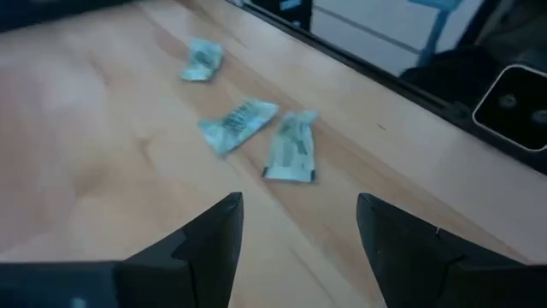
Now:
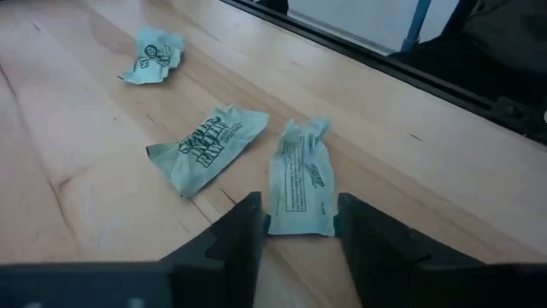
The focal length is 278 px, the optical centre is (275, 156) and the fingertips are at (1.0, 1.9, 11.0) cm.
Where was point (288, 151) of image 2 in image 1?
[285, 131]
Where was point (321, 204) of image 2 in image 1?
[302, 164]
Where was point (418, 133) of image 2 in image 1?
[384, 124]
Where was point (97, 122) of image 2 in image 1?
[164, 105]
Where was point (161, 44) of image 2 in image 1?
[208, 51]
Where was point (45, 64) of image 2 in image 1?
[125, 62]
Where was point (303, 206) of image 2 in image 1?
[289, 163]
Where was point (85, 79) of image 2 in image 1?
[153, 75]
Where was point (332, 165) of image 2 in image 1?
[314, 142]
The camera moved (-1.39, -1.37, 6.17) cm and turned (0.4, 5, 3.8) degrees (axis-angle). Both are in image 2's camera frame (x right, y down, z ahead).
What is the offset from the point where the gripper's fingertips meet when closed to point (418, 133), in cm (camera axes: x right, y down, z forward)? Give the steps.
In image 1: (384, 124)
Lens distortion: small
With the camera's turn undone = (384, 124) rotated by (-0.4, -5, -3.8) degrees = (355, 121)
Disparity in x = 355 - 418 = -63 px
Pixels from centre = 355 - 275 = 80 px
Depth = (focal length * move right - pixels from centre * move ahead) / disparity = (278 * (-1.39) - 80 * 6.17) / (-63) = (-386.42 - 493.6) / (-63) = -880.02 / (-63) = 14.0 cm
Right of the camera = (x - centre x) * depth / focal length = (418 - 275) * 14.0 / 278 = 7.2 cm
Down from the camera = (y - centre y) * depth / focal length = (133 - 156) * 14.0 / 278 = -1.2 cm
Offset = (right, down, depth) - fingertips = (7.2, -1.2, 14.0) - (1.0, 1.9, 11.0) = (6.2, -3.1, 3.0) cm
Between the fingers? no
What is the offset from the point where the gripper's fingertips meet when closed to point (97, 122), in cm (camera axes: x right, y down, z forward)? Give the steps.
In image 1: (164, 105)
Lens distortion: small
With the camera's turn undone = (164, 105) rotated by (-0.4, -5, -3.8) degrees = (132, 114)
Disparity in x = 132 - 97 = 35 px
Pixels from centre = 132 - 275 = -143 px
Depth = (focal length * move right - pixels from centre * move ahead) / disparity = (278 * (-1.39) - (-143) * 6.17) / 35 = (-386.42 - (-882.31)) / 35 = 495.89 / 35 = 14.2 cm
Right of the camera = (x - centre x) * depth / focal length = (97 - 275) * 14.2 / 278 = -9.1 cm
Down from the camera = (y - centre y) * depth / focal length = (122 - 156) * 14.2 / 278 = -1.7 cm
Offset = (right, down, depth) - fingertips = (-9.1, -1.7, 14.2) - (1.0, 1.9, 11.0) = (-10.1, -3.6, 3.2) cm
Between the fingers? no
